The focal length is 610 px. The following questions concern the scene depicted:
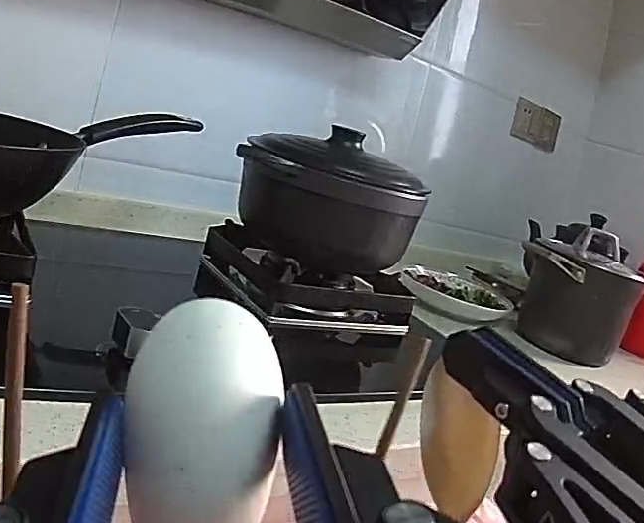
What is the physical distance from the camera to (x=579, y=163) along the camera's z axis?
4.942 feet

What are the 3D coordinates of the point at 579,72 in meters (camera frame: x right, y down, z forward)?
(0.665, -0.462, 1.401)

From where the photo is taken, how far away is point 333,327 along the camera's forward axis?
701 millimetres

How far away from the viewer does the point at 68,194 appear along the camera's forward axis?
84.6cm

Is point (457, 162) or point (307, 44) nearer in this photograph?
point (307, 44)

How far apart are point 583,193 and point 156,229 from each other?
1.116 metres

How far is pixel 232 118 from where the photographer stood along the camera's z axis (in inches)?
37.80

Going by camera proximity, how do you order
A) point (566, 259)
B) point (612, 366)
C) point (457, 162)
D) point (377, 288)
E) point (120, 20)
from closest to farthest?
point (377, 288) < point (120, 20) < point (566, 259) < point (612, 366) < point (457, 162)

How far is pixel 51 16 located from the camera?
0.752 metres

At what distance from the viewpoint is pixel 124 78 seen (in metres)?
0.843

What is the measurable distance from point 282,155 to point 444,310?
402mm

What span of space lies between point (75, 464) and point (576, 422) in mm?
154

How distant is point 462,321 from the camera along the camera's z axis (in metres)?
0.925

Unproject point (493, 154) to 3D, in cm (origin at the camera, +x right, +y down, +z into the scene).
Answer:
(38.9, -23.5, 132.0)

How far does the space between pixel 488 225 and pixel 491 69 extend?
0.353 metres

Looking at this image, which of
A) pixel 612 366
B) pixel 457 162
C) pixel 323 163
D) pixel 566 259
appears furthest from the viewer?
pixel 457 162

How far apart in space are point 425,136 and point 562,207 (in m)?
0.546

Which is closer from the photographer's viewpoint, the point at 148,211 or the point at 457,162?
the point at 148,211

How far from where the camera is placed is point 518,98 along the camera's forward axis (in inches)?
51.55

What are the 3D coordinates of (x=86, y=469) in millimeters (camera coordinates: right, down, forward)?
(-37, 34, 90)

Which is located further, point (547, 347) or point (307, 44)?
point (307, 44)

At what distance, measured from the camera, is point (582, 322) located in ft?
2.877

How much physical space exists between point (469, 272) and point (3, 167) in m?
0.963
